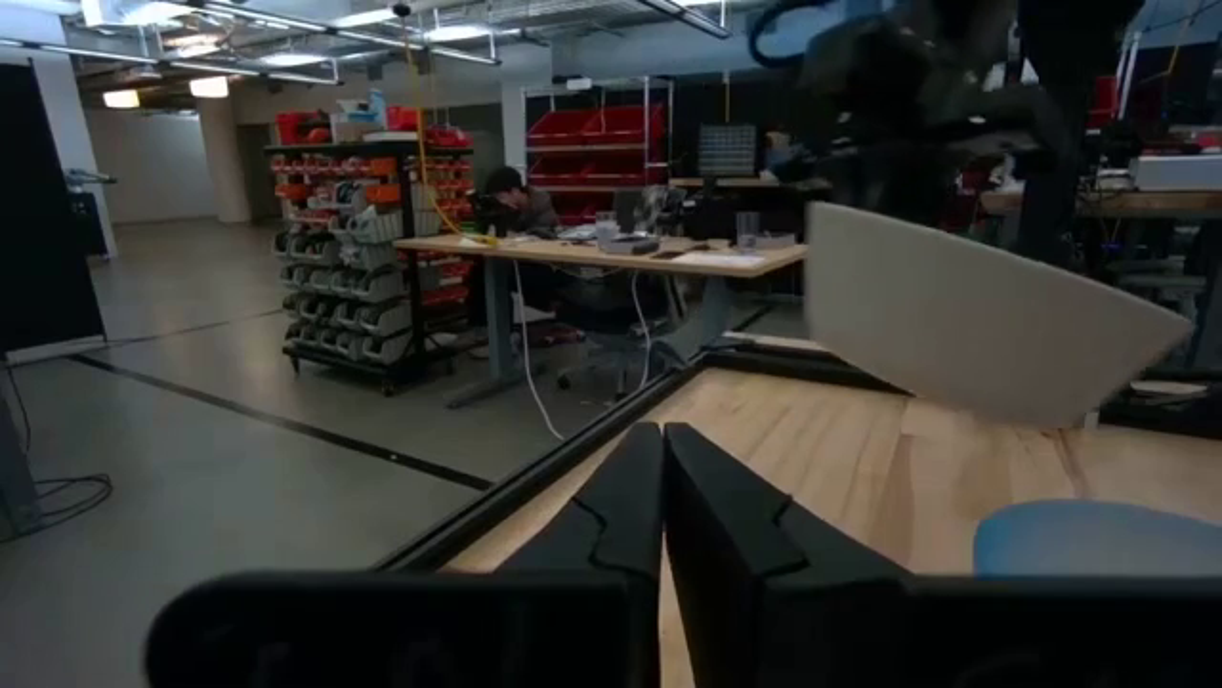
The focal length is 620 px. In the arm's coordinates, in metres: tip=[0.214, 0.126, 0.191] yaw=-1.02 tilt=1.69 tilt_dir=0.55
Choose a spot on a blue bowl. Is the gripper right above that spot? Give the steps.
Blue bowl: pixel (1098, 539)
Going straight down, the gripper lands: below the picture
Error right in the picture ≈ 0.268 m
Error up in the picture ≈ 0.220 m
Picture right, in the arm's axes = (cos(yaw), sin(yaw)) = (cos(-1.02), sin(-1.02)) = (0.523, -0.852)
Picture up, in the arm's axes = (-sin(yaw), cos(yaw)) = (0.852, 0.523)
Move = error right × picture right + error up × picture up = 0.268 × (0.523, -0.852) + 0.220 × (0.852, 0.523) = (0.328, -0.113) m
New position = tip + move = (0.214, 0.126) + (0.328, -0.113) = (0.542, 0.013) m
Distance to move = √(0.328² + (-0.113)²) = 0.347 m
Lined up (within 0.02 m)? 0.347 ≥ 0.02, so no
